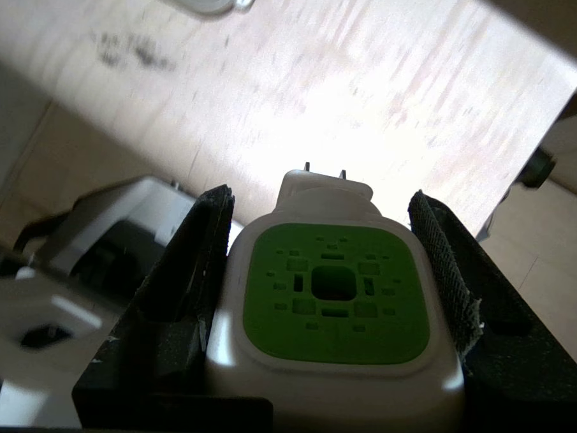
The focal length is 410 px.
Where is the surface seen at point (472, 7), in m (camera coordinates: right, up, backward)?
(0.132, 0.150, -0.294)

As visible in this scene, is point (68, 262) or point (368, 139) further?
point (68, 262)

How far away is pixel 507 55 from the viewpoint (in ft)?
0.952

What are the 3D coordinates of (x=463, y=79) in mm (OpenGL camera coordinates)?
(123, 97, -291)

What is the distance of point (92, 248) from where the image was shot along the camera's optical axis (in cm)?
79.4

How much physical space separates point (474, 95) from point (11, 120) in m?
1.125

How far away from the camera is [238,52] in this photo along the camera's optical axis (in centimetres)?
30.0

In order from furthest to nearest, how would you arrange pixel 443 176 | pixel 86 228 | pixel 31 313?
pixel 86 228 > pixel 31 313 > pixel 443 176

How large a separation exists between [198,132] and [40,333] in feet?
0.871

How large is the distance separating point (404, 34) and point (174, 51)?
0.168 meters

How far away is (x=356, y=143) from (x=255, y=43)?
4.10 inches

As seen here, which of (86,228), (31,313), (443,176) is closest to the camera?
(443,176)

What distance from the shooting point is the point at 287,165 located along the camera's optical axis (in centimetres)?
28.6

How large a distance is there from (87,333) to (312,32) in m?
0.342

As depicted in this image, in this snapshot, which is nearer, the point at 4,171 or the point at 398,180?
the point at 398,180

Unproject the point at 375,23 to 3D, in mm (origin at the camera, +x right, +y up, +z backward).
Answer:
(63, 140, -300)

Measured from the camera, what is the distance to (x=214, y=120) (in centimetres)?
29.2

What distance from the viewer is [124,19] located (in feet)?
1.007

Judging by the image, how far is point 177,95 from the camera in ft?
0.972

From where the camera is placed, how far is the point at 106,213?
2.562ft

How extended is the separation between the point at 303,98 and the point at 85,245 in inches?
25.65

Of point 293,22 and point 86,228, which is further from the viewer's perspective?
point 86,228

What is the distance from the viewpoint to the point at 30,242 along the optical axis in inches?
32.52
